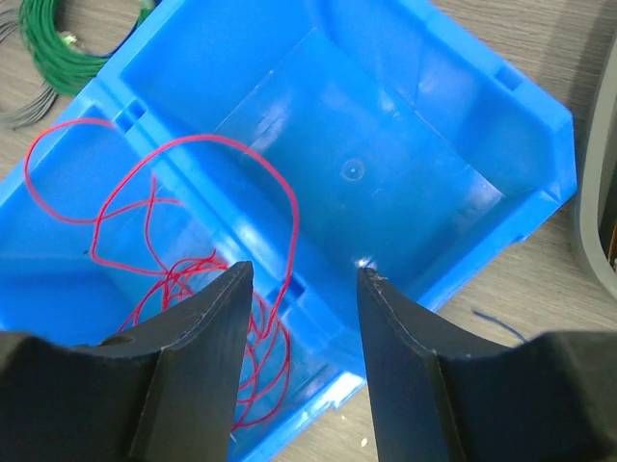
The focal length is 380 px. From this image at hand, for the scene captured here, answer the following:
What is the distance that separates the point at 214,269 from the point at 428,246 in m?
0.169

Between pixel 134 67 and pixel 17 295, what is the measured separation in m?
0.164

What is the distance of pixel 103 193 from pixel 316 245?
0.538 ft

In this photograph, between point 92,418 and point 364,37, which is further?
point 364,37

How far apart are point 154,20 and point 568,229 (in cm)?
29.7

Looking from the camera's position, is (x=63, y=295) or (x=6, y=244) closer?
(x=6, y=244)

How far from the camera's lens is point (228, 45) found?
0.851 feet

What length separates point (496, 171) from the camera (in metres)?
0.246

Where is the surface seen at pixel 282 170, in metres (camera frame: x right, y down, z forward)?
(-0.022, -0.048, 0.304)

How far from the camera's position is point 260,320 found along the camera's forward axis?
0.297m

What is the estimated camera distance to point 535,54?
27.3cm

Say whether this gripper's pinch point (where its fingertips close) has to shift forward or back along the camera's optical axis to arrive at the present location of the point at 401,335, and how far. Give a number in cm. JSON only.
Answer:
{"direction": "back", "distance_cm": 7.0}

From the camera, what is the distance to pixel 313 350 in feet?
0.591

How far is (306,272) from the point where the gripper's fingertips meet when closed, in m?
0.050

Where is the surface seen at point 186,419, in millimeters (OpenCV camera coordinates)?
(-24, 37, 72)

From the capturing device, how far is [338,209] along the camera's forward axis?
0.960ft

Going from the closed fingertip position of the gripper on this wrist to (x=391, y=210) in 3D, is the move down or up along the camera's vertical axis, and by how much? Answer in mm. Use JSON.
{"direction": "up", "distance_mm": 33}

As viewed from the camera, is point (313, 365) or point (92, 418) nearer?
point (92, 418)

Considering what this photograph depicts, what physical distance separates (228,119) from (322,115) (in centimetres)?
7.9

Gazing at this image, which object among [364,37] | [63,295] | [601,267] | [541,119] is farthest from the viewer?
[63,295]

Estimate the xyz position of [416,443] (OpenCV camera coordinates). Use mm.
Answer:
(20, 41, 71)

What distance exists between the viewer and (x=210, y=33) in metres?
0.241

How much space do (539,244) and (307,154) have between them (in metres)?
0.182

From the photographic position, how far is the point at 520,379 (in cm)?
4.0

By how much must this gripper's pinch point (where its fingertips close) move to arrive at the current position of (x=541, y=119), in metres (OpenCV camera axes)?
(0.106, -0.068, 0.018)

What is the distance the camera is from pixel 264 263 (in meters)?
0.188

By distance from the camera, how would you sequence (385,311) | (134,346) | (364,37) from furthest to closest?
(364,37), (385,311), (134,346)
